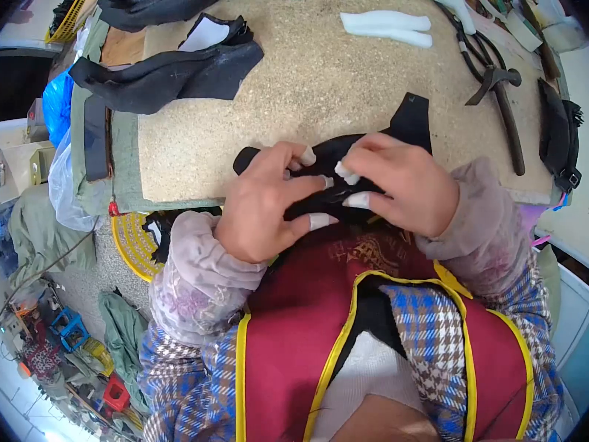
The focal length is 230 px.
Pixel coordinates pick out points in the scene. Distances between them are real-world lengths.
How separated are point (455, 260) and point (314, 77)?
0.244 m

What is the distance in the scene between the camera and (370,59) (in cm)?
20.9

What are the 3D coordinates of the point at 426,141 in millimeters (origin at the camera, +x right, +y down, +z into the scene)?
(126, -76, 179)

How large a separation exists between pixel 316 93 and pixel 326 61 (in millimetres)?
45

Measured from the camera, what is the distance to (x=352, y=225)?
32.1cm

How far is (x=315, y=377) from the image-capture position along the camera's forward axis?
0.137 meters

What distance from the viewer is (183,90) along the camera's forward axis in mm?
226

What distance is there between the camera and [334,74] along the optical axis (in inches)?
8.64

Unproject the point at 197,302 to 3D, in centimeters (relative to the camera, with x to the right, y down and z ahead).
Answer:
(-8.9, 7.5, 18.4)

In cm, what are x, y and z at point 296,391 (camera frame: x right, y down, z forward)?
(0.2, 12.2, 12.9)

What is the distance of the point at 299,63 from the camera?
8.53 inches

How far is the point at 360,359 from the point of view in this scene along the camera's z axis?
0.470 ft

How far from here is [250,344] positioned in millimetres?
154

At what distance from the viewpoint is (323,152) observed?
0.247m

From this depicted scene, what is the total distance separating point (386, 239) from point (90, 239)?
5.259 ft
